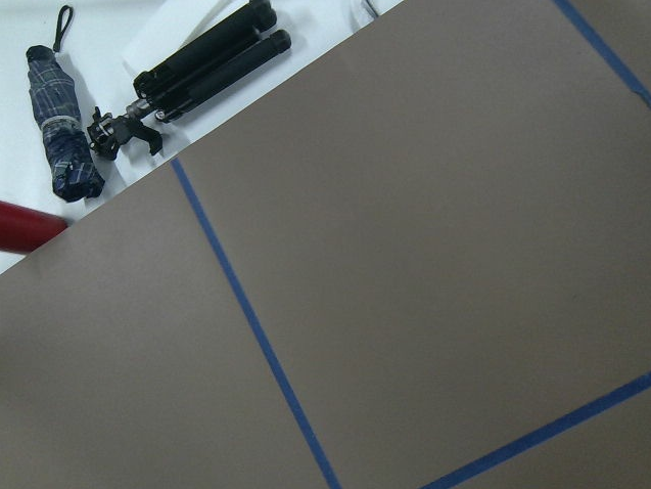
point column 199, row 140 depth from viewpoint: 50.9 cm.
depth to point column 602, row 304: 38.6 cm.
tripod visible: Yes.
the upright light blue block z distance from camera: Not visible.
